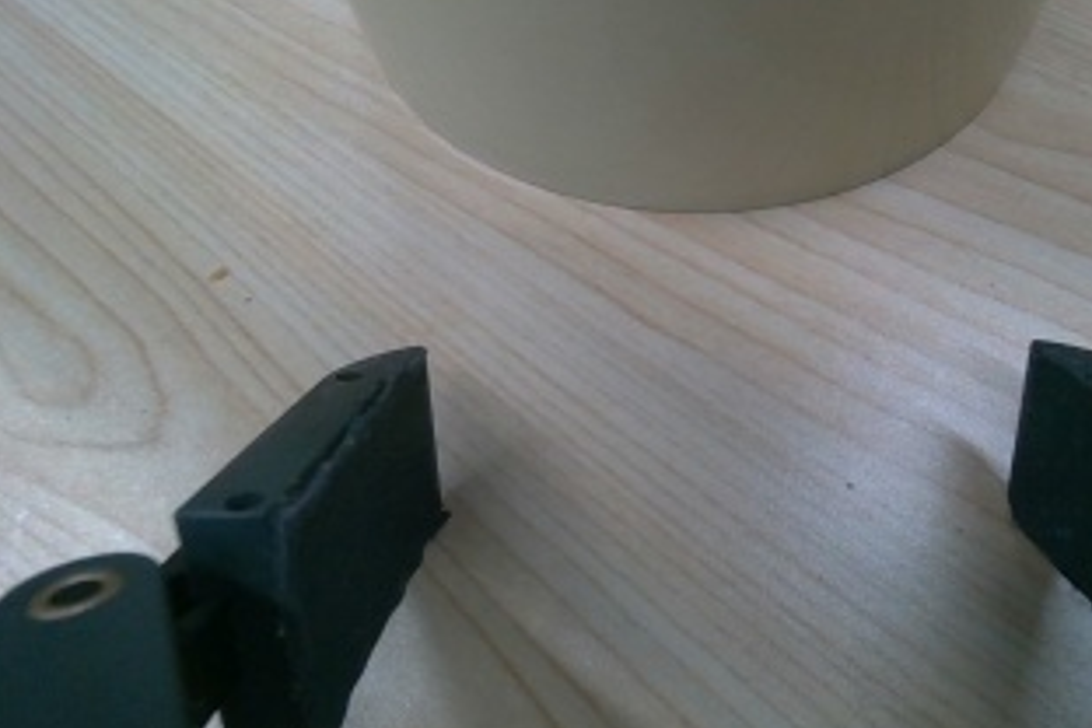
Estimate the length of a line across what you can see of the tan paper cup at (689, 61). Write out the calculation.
True span ≈ 10.5 cm
Endpoints: (383, 61), (1009, 61)
Span in the image = 1009 − 383 = 626 px
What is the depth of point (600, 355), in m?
0.114
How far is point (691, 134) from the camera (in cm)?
11.2
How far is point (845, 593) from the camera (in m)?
0.097
